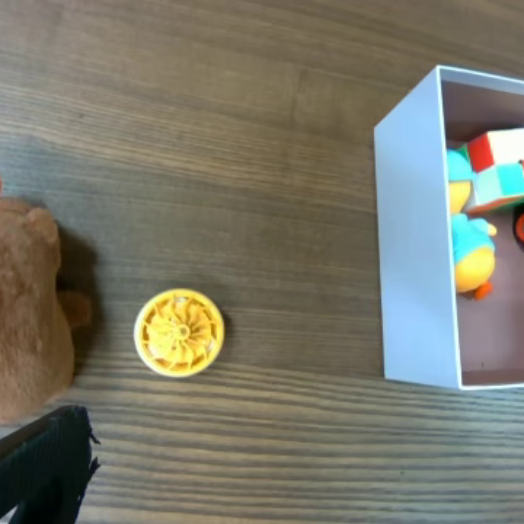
<question>Do you know how wide the yellow disc is?
A) 2.0 inches
B) 8.5 inches
C) 4.1 inches</question>
<answer>A</answer>
